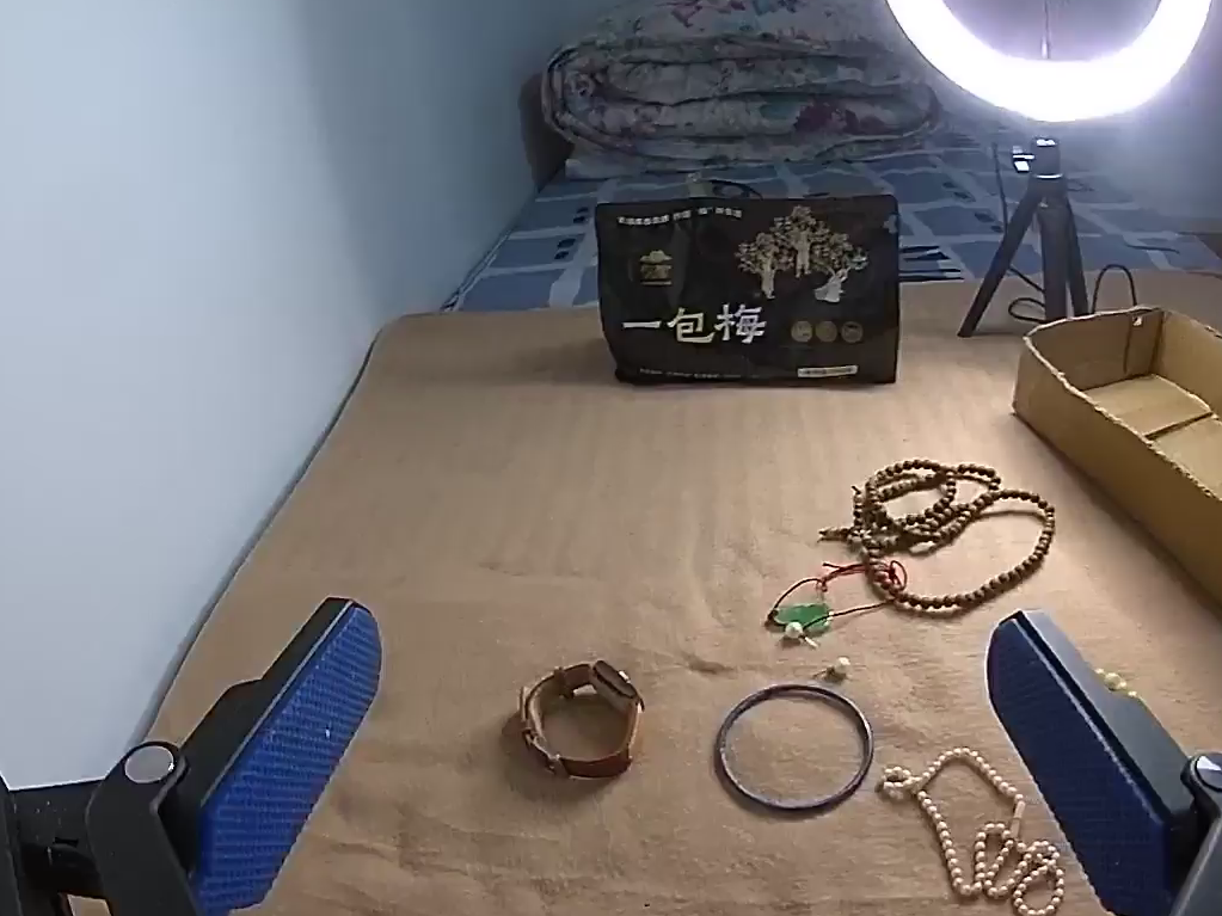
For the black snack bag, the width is 14.4 cm.
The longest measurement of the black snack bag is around 23.4 cm.
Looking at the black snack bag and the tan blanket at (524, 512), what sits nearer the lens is the tan blanket.
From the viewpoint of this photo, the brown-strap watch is 33.0 cm away.
